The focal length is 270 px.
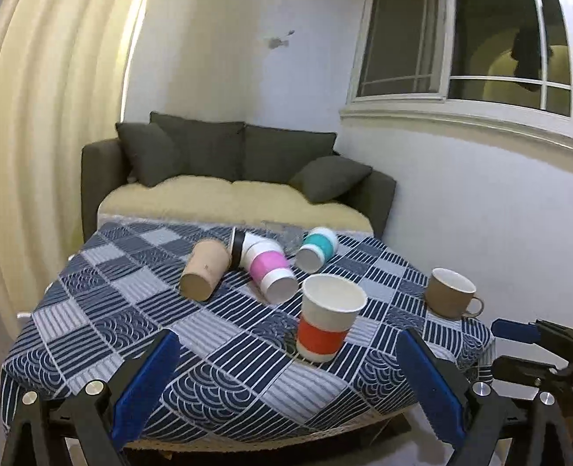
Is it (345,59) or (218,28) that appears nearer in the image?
(218,28)

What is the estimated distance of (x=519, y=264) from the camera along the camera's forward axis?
22.54 inches

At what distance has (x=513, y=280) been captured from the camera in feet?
1.929

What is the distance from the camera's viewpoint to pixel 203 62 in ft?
4.322

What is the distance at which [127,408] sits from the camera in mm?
59

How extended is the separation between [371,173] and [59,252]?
1.456 metres

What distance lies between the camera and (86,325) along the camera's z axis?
0.264 m

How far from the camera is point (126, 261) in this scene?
17.13 inches

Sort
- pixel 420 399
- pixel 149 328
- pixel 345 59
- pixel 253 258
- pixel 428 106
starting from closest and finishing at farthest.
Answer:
1. pixel 420 399
2. pixel 149 328
3. pixel 253 258
4. pixel 428 106
5. pixel 345 59

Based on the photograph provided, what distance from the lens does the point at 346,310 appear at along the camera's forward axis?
26.4 cm

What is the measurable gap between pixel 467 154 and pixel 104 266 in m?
1.091

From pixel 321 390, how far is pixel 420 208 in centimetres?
94.7

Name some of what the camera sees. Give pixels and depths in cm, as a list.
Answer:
- table (83, 339): 24.0 cm
- red cup (327, 318): 26.7 cm
- brown cup (205, 270): 37.1 cm

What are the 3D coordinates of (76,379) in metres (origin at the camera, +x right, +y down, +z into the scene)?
(-0.222, 0.147, 0.187)

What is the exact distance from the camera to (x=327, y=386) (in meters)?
0.267

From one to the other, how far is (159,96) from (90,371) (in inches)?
61.92

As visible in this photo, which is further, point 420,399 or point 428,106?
point 428,106

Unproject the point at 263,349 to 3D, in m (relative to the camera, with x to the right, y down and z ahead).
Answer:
(-0.028, 0.139, 0.305)
